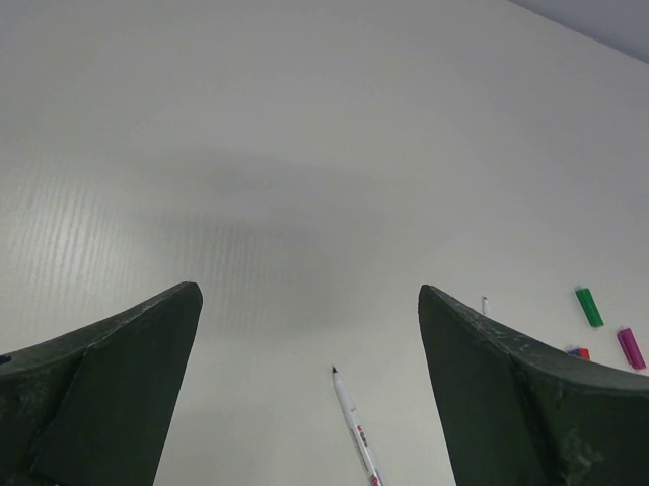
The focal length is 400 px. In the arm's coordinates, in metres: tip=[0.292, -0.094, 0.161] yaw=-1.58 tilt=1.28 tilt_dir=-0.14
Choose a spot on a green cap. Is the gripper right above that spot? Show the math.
Green cap: pixel (584, 296)
Where the gripper would land: (247, 345)
Offset right in the image ~ 0.343 m
Offset up in the image ~ 0.068 m
Image right, in the arm's axes = (cos(yaw), sin(yaw)) = (cos(-1.58), sin(-1.58)) = (-0.009, -1.000)
Image up, in the arm's axes = (-sin(yaw), cos(yaw)) = (1.000, -0.009)
Move = offset right * image right + offset up * image up = 0.343 * (-0.009, -1.000) + 0.068 * (1.000, -0.009) = (0.065, -0.344) m
New position = tip + move = (0.292, -0.094) + (0.065, -0.344) = (0.357, -0.438) m
Length of the move = sqrt(0.065**2 + (-0.344)**2) = 0.350 m
Lined up (within 0.02 m)? 0.350 >= 0.02, so no
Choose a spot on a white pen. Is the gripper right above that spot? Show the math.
White pen: pixel (352, 420)
Where the gripper would land: (247, 345)
Offset right in the image ~ 0.080 m
Offset up in the image ~ -0.048 m
Image right, in the arm's axes = (cos(yaw), sin(yaw)) = (cos(-1.58), sin(-1.58)) = (-0.009, -1.000)
Image up, in the arm's axes = (-sin(yaw), cos(yaw)) = (1.000, -0.009)
Move = offset right * image right + offset up * image up = 0.080 * (-0.009, -1.000) + (-0.048) * (1.000, -0.009) = (-0.049, -0.080) m
New position = tip + move = (0.292, -0.094) + (-0.049, -0.080) = (0.243, -0.174) m
Length of the move = sqrt((-0.049)**2 + (-0.080)**2) = 0.094 m
Lined up (within 0.02 m)? 0.094 >= 0.02, so no
